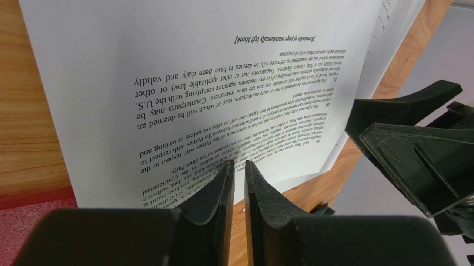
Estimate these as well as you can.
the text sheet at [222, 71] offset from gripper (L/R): 7 millimeters left.
